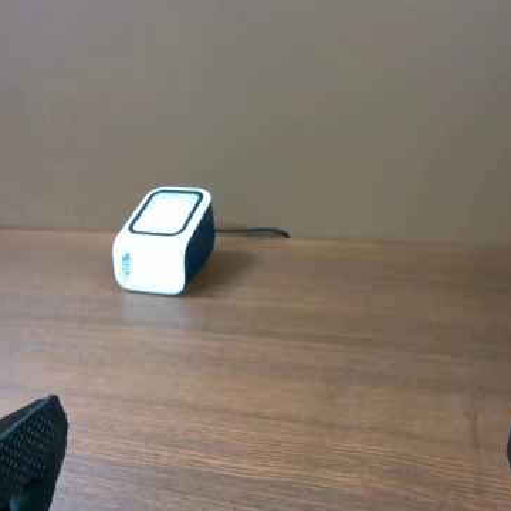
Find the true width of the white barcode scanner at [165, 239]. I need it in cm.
It measures about 11.2 cm.
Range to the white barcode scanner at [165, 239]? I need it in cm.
50.1 cm from the camera.
